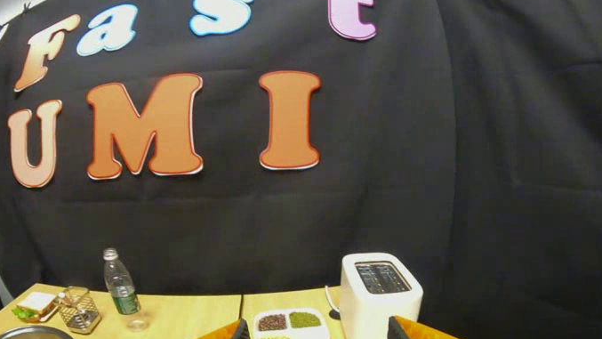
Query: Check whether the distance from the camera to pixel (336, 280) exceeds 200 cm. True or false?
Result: false
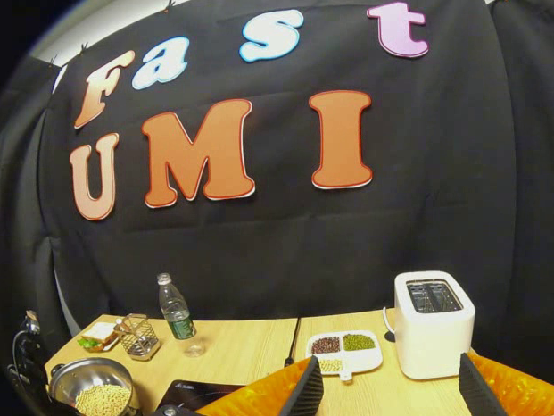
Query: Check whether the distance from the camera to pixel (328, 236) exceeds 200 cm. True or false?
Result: false
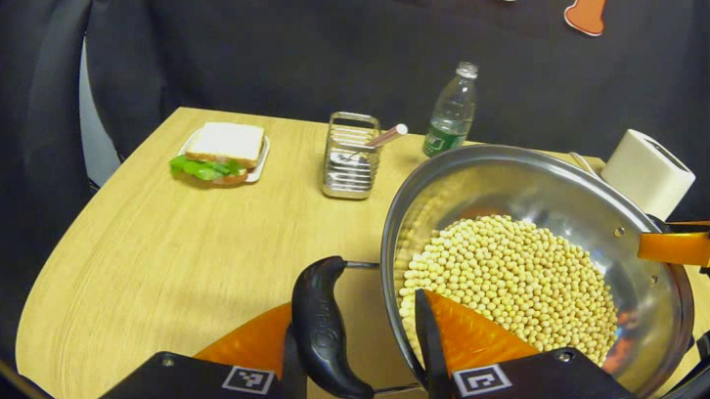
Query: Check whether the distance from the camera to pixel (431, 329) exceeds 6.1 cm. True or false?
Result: true
